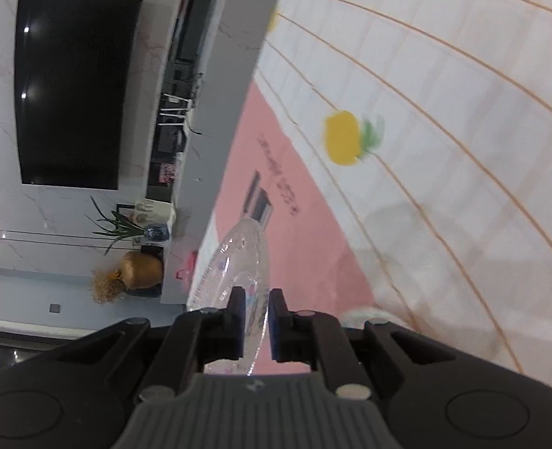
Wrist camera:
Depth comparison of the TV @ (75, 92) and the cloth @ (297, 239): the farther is the TV.
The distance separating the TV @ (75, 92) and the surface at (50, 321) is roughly 72.7 inches.
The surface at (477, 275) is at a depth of 6.0 inches.
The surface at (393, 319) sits 8.1 inches from the camera.
